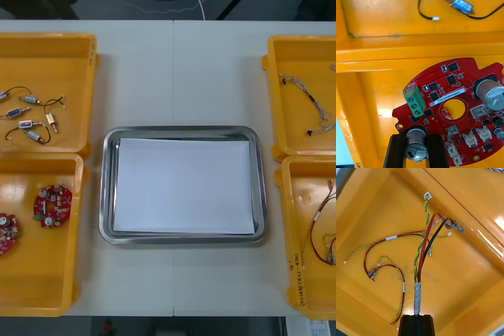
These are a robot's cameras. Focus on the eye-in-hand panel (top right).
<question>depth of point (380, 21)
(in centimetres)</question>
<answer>21 cm</answer>
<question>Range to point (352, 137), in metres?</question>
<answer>0.23 m</answer>
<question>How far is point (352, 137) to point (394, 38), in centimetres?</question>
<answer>18 cm</answer>
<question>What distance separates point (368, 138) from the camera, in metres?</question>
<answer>0.30 m</answer>
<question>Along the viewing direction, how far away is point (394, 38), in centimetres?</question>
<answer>21 cm</answer>
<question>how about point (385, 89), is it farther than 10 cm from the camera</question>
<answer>yep</answer>
